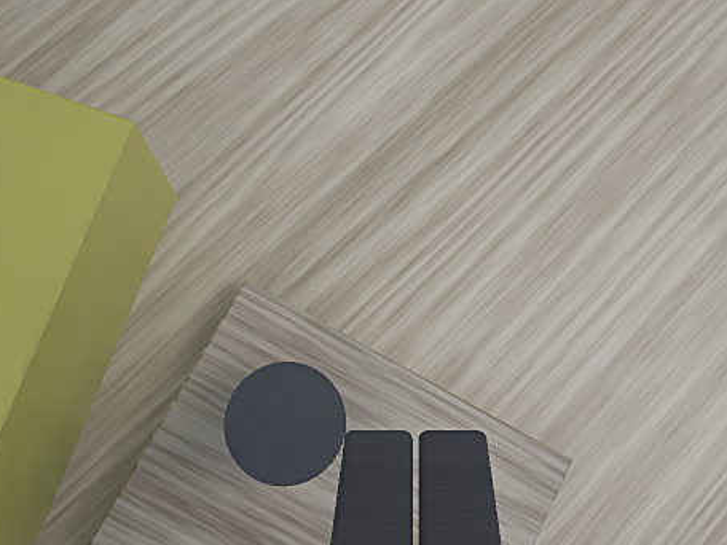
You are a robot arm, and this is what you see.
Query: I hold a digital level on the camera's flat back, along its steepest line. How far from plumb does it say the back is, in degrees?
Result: 80
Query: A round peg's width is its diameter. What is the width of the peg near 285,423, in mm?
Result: 21
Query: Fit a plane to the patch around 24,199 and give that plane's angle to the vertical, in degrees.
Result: 90
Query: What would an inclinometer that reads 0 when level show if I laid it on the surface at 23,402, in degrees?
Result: 90
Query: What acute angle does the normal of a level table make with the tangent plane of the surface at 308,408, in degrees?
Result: 90
